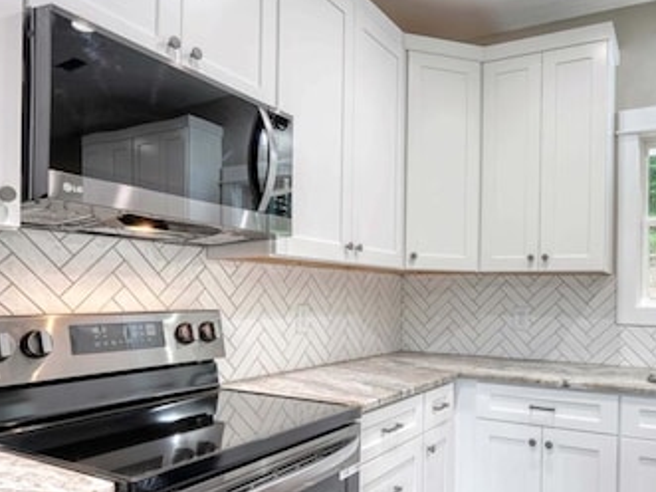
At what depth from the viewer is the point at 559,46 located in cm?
260

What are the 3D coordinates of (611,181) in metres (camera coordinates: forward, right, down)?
(2.48, 1.32, -0.30)

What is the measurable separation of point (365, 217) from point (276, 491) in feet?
4.43

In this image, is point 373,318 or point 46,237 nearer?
point 46,237

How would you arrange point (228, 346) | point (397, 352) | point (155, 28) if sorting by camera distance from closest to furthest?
point (155, 28), point (228, 346), point (397, 352)

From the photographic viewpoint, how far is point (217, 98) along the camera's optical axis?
5.35 ft

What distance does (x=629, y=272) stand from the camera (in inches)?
101

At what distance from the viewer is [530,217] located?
2.63m

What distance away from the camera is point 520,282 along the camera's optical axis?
114 inches

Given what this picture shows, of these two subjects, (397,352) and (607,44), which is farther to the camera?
(397,352)

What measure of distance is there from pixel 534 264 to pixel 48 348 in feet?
6.54

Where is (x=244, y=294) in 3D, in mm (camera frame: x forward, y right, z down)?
(2247, -306, 196)

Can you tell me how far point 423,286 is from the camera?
10.5ft

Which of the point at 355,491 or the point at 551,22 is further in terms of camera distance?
the point at 551,22

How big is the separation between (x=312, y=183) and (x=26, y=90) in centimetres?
102

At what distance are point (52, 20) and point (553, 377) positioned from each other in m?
2.00

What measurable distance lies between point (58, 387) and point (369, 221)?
135 centimetres

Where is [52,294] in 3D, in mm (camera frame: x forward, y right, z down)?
(1665, -734, 142)

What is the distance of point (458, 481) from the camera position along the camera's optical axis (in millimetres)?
2388

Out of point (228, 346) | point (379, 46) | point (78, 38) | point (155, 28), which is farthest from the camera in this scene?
point (379, 46)

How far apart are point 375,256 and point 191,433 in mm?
1268

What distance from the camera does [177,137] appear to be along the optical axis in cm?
153

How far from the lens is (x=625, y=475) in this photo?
2004 millimetres
